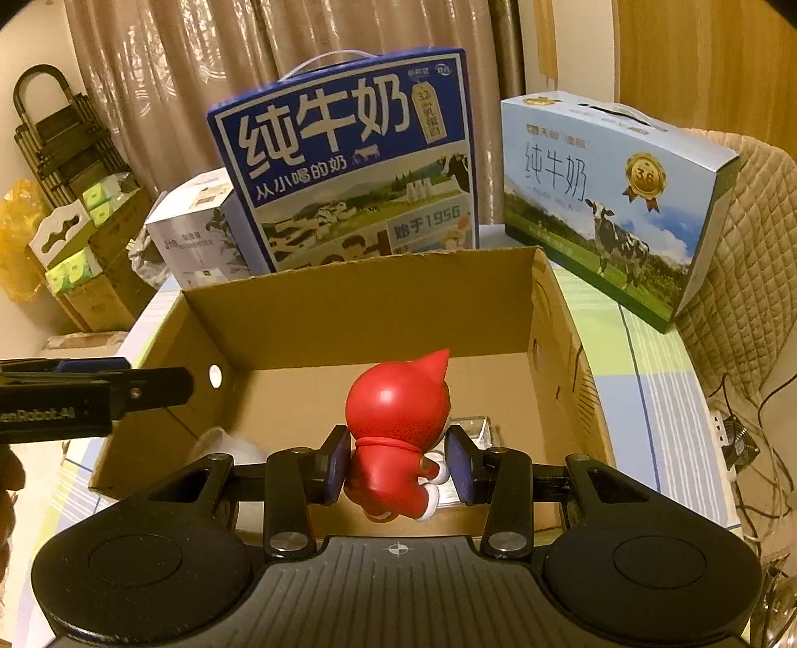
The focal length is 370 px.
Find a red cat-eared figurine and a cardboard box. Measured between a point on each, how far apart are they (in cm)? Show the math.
Red cat-eared figurine: at (397, 405), depth ≈ 12.8 cm
Cardboard box: at (623, 196), depth ≈ 30.7 cm
Gap across the image ≈ 28.7 cm
Depth gap = 30.7 - 12.8 = 17.9 cm
Total distance = √(gap across the image² + depth gap²) = √(28.7² + 17.9²) = 33.8 cm
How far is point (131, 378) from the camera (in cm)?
12.8
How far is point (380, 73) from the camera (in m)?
0.244
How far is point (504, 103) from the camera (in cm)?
36.8
